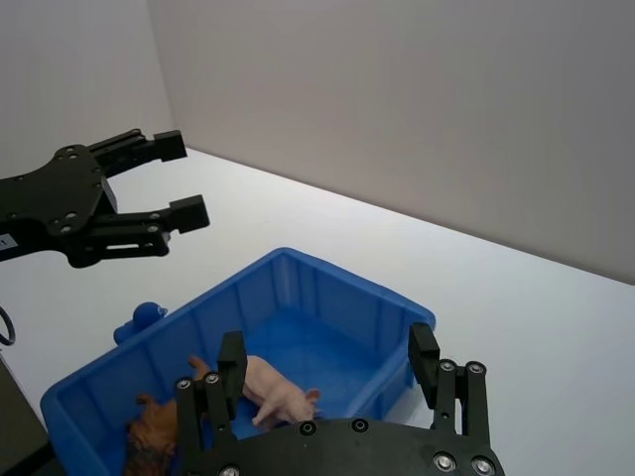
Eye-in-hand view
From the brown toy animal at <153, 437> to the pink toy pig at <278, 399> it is 3.6 inches.
